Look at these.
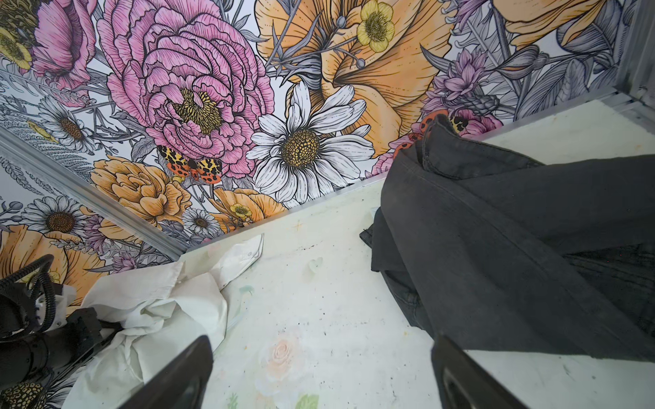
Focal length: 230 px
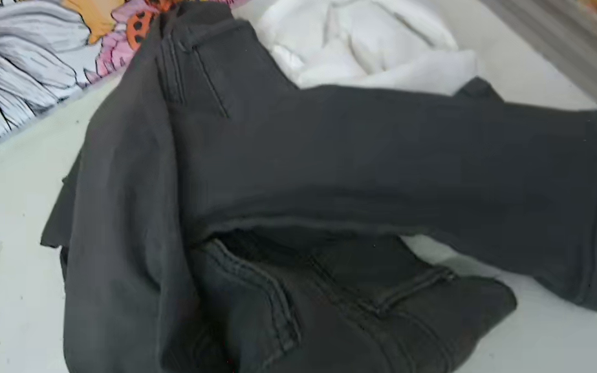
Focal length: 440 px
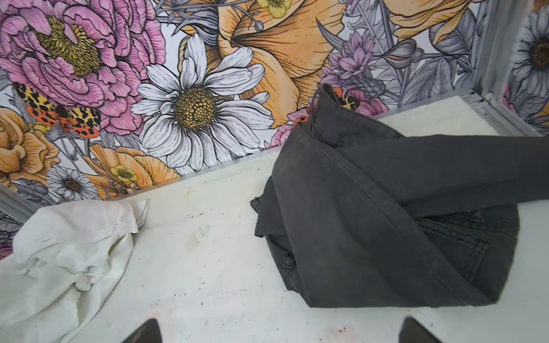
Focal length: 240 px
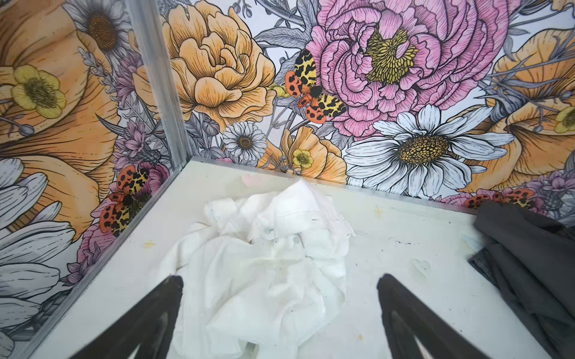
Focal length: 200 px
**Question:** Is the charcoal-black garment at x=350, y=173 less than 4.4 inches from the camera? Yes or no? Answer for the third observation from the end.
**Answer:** No

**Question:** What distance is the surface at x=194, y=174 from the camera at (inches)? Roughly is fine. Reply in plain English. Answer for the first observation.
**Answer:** The distance from the camera to the surface at x=194, y=174 comes out to 24 inches.

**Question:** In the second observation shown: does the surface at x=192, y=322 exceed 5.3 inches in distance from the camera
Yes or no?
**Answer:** Yes

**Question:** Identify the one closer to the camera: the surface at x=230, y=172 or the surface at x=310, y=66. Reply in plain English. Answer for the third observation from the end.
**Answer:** Of the surface at x=230, y=172 and the surface at x=310, y=66, the camera is closer to the surface at x=230, y=172.

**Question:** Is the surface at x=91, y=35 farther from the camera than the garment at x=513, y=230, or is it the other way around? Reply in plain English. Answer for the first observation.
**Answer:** Between the surface at x=91, y=35 and the garment at x=513, y=230, the object deeper in the scene is the surface at x=91, y=35.

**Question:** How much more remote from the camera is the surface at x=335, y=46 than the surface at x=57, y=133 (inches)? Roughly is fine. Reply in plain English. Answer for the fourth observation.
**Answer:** From the camera, the surface at x=335, y=46 is more distant than the surface at x=57, y=133 by 4 inches.

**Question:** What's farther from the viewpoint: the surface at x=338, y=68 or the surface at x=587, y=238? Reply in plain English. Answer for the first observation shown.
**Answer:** Of the surface at x=338, y=68 and the surface at x=587, y=238, the one sitting further away is the surface at x=338, y=68.

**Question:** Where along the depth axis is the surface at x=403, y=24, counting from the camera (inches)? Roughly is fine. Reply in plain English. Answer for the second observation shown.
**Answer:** The camera depth at the surface at x=403, y=24 is 13 inches.

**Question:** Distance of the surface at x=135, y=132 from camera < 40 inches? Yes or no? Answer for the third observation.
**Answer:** Yes

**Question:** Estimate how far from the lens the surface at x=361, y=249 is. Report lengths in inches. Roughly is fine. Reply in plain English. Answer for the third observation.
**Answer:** Measured from the camera, the surface at x=361, y=249 is 10 inches away.

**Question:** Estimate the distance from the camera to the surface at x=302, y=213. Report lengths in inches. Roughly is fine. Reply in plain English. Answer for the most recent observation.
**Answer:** The surface at x=302, y=213 has a depth from the camera of 13 inches.

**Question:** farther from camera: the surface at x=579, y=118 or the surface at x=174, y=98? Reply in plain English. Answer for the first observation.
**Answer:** From the camera's viewpoint, the farther of the surface at x=579, y=118 and the surface at x=174, y=98 is the surface at x=174, y=98.

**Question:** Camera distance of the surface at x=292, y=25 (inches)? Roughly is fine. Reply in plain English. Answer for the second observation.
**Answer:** The range from the camera to the surface at x=292, y=25 is 14 inches.

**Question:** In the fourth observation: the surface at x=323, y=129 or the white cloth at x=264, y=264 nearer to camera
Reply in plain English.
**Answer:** Between the surface at x=323, y=129 and the white cloth at x=264, y=264, the one closer to the camera is the white cloth at x=264, y=264.

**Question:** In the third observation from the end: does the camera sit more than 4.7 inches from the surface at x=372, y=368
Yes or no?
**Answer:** Yes

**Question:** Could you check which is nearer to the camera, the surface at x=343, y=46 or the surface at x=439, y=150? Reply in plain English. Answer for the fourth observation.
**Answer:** Looking at the surface at x=343, y=46 and the surface at x=439, y=150, the camera sits closer to the surface at x=343, y=46.

